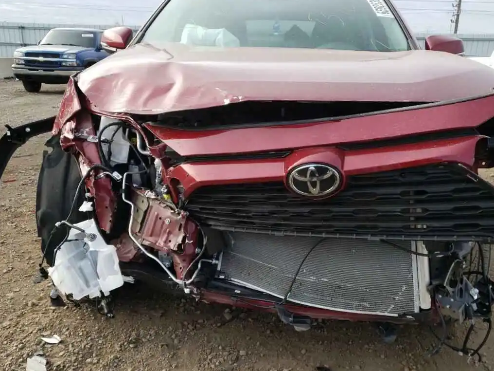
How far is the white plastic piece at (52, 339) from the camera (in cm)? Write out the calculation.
Edges: (42, 341), (61, 338)
Actual size ≈ 8.9 cm
Size in pixels = √((61 - 42)² + (341 - 338)²) = 19 px
Focal length ≈ 470 px
Distance = focal length · actual size / size in pixels = 470 · 8.9 / 19 = 220.2 cm
